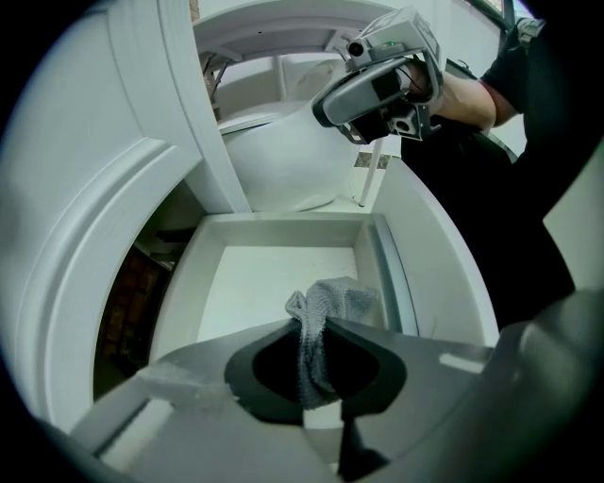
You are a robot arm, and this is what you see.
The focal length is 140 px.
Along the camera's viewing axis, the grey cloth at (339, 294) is 11.6 cm out.
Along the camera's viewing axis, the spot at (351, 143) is 46.8 cm out.
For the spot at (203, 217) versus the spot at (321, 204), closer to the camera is the spot at (203, 217).
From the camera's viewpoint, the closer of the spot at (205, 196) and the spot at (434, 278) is the spot at (434, 278).
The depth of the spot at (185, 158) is 9.9 cm.
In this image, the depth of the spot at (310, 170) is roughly 50.0 cm.
